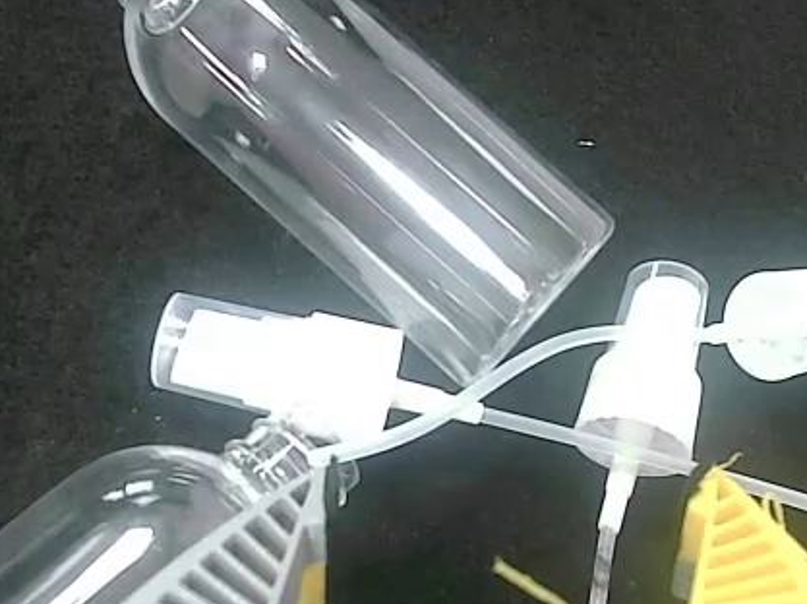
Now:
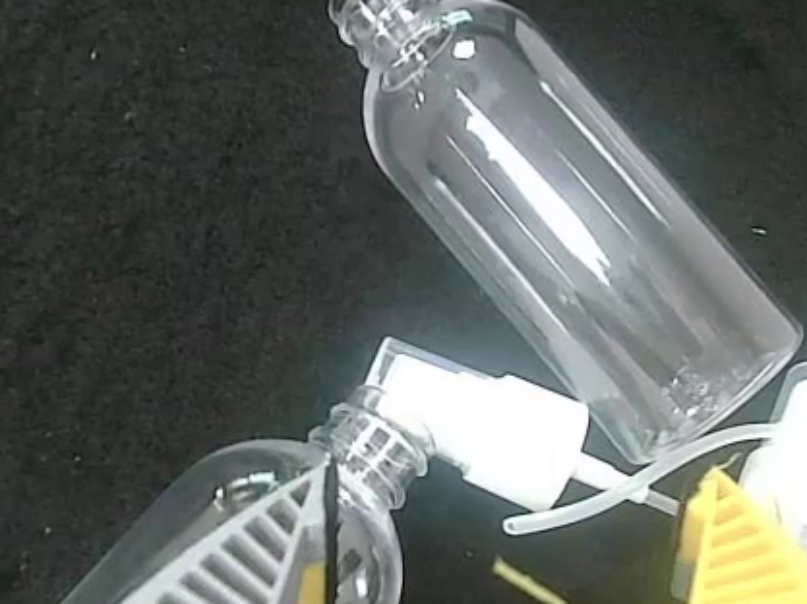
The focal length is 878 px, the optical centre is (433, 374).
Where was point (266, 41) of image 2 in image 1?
[30, 1]
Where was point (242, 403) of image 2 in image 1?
[33, 382]
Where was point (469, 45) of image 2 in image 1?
out of view
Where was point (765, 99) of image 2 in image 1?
[579, 12]
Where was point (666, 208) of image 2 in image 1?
[459, 112]
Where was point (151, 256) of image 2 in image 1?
out of view
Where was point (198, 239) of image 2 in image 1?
out of view
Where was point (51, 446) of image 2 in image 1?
out of view
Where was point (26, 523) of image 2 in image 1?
out of view
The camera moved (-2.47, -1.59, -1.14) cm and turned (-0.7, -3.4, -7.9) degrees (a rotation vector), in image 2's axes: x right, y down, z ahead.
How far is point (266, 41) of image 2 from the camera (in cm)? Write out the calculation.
In image 1: (30, 1)
Lens distortion: small
With the camera's turn undone = (30, 1) rotated by (0.7, 3.4, 7.9) degrees = (143, -50)
Shift in x = 143 − 266 = -123 px
Pixels from centre = 143 − 433 = -290 px
Depth = (focal length × move right − pixels from centre × move ahead) / shift = (878 × (-2.47) − (-290) × (-1.14)) / (-123) = (-2168.66 − 330.6) / (-123) = -2499.26 / (-123) = 20.3 cm
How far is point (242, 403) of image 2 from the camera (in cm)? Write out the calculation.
In image 1: (33, 382)
Lens distortion: small
With the camera's turn undone = (33, 382) rotated by (0.7, 3.4, 7.9) degrees = (97, 321)
Shift in x = 97 − 242 = -145 px
Pixels from centre = 97 − 433 = -336 px
Depth = (focal length × move right − pixels from centre × move ahead) / shift = (878 × (-2.47) − (-336) × (-1.14)) / (-145) = (-2168.66 − 383.04) / (-145) = -2551.7 / (-145) = 17.6 cm
